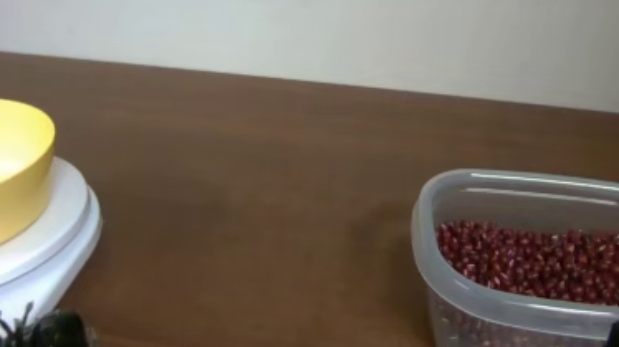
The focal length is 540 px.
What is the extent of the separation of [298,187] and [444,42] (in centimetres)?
26.3

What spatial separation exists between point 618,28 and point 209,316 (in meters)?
0.508

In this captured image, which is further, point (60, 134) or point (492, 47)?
point (492, 47)

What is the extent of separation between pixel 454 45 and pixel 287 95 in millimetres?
194

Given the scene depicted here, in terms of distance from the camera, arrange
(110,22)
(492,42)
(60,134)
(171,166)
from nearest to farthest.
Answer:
(171,166) < (60,134) < (492,42) < (110,22)

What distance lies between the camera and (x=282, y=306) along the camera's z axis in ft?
1.088

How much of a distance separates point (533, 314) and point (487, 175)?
109mm

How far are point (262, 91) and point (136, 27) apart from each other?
166 mm

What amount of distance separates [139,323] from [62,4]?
0.447m

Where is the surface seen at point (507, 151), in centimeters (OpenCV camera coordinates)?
(19.2, -2.2, 50.7)

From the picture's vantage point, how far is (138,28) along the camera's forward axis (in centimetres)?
62.2

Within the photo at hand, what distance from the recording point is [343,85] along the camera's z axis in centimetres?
62.1

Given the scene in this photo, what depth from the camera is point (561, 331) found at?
9.23 inches

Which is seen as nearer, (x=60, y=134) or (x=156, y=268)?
(x=156, y=268)

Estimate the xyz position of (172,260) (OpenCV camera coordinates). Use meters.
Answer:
(-0.089, 0.057, 0.364)

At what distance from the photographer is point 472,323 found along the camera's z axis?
0.261 meters

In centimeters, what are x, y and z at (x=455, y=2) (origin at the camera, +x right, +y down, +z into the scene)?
(15.7, -18.3, 55.6)

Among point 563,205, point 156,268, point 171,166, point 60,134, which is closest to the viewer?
point 563,205

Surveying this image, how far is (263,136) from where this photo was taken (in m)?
0.512

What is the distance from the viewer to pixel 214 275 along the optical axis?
0.352 meters

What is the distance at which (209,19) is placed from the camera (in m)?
0.604

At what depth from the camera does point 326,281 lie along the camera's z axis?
35.0 centimetres

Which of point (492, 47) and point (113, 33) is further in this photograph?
point (113, 33)
